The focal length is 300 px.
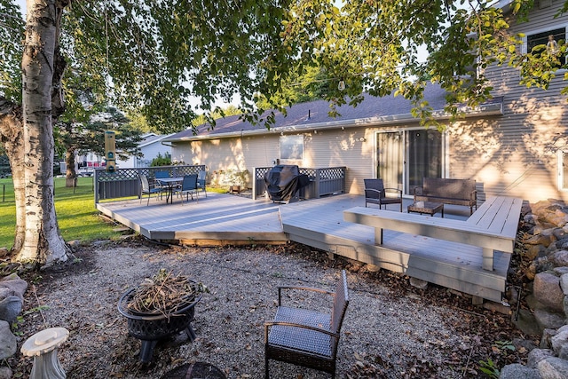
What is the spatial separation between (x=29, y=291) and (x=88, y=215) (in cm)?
548

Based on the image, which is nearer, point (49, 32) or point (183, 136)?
point (49, 32)

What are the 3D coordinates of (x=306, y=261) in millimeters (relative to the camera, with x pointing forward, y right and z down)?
(4703, 358, 1137)

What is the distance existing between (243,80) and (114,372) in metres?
2.96

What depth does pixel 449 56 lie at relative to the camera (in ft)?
12.2

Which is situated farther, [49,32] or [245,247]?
[245,247]

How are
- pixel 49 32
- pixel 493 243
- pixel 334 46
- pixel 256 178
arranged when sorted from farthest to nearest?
1. pixel 256 178
2. pixel 334 46
3. pixel 49 32
4. pixel 493 243

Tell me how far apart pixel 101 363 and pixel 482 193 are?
819 centimetres

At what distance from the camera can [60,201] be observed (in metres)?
10.9

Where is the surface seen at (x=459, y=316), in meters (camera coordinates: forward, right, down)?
(3.09, 1.82, 1.32)

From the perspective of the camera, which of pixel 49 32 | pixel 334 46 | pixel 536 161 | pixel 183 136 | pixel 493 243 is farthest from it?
pixel 183 136

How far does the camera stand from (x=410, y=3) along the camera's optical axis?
4.11 m

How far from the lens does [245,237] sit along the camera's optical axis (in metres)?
5.38

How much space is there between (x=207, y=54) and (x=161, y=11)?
2.05m

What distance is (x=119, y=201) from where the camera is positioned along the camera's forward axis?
9008mm

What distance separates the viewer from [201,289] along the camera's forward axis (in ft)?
8.88

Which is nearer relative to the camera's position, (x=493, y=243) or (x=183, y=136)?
(x=493, y=243)

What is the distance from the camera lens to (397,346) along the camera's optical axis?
8.49 feet

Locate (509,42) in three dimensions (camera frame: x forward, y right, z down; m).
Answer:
(3.61, 2.74, -1.79)

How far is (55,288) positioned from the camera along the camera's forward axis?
3697 millimetres

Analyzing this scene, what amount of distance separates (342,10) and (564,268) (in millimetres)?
4143

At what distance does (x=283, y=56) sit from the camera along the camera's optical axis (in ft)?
9.88

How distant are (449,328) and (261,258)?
2762 mm
